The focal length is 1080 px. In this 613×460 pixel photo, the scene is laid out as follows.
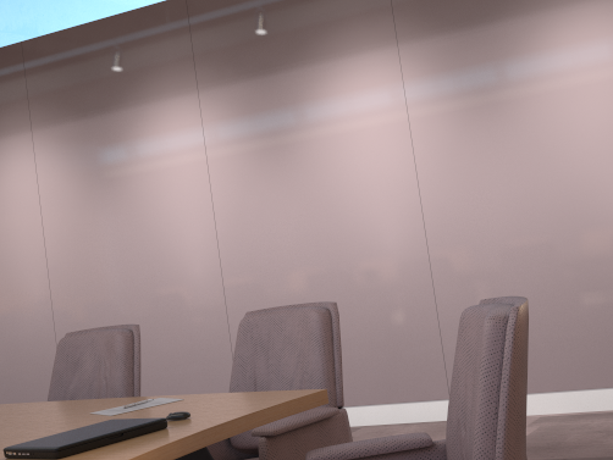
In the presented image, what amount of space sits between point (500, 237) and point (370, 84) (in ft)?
4.22

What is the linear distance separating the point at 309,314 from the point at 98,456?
145cm

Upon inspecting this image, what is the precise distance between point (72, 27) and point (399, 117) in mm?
2783

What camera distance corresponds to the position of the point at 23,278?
842cm

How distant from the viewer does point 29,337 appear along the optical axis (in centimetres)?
841

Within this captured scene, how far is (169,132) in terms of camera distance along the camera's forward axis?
25.2ft

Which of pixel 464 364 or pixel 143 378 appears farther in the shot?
pixel 143 378

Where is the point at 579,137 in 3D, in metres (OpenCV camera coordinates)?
(1.58, -0.53, 6.17)

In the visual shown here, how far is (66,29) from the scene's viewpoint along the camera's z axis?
8.10 metres

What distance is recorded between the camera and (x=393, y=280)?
22.4 ft

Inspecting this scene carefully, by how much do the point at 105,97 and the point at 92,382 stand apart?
384 cm

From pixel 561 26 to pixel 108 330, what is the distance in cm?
325

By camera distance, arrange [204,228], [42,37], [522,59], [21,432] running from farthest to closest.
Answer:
[42,37], [204,228], [522,59], [21,432]

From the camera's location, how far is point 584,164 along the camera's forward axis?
6166mm

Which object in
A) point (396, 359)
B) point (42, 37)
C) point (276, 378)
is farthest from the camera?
point (42, 37)

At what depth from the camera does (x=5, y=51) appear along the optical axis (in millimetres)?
8426

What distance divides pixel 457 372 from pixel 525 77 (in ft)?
12.7

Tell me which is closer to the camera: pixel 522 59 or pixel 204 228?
pixel 522 59

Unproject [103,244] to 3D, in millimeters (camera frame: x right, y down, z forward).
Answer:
(-1468, 99, 8014)

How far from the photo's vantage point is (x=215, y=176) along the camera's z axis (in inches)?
295

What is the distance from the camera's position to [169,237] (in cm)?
771

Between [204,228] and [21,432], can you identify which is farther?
[204,228]

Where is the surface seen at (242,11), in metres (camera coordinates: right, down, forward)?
(-0.44, -1.48, 7.31)
